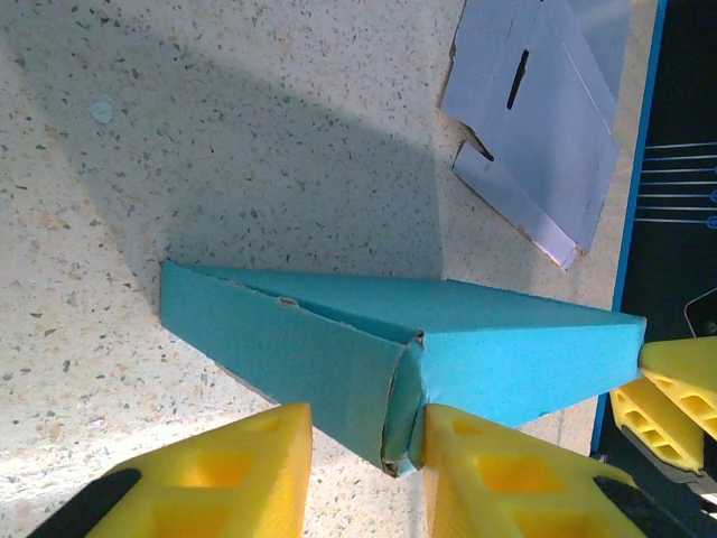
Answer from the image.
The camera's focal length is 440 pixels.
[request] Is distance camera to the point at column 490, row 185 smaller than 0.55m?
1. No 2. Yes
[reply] 2.
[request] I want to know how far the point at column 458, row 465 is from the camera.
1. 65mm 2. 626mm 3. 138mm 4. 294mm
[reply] 1.
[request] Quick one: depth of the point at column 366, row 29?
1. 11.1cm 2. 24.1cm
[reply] 2.
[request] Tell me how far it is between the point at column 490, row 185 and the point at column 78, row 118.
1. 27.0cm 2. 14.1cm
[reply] 1.
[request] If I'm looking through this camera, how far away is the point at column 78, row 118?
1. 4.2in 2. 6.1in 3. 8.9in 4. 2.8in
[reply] 2.
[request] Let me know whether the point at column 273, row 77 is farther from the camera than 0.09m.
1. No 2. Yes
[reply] 2.
